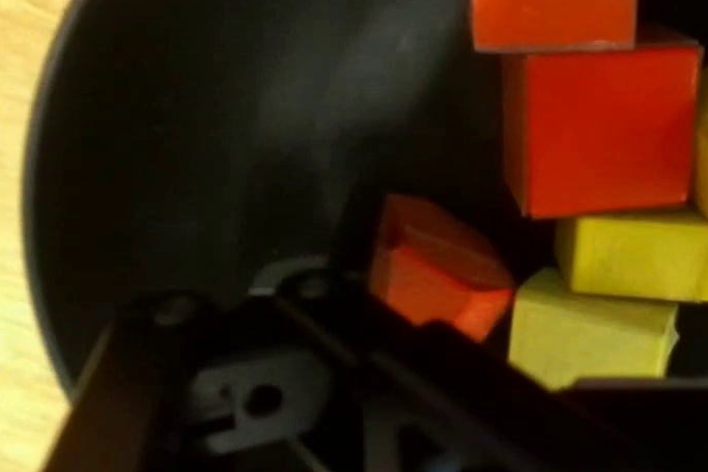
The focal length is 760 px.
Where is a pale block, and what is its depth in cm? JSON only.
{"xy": [592, 332], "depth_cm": 16.5}
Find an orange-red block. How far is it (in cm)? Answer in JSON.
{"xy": [442, 279], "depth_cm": 15.9}
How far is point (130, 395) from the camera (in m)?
0.090
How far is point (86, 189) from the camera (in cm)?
12.8
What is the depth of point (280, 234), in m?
0.177
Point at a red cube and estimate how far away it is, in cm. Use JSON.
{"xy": [613, 133], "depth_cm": 15.5}
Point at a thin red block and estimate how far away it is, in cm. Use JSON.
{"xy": [555, 9], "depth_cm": 14.6}
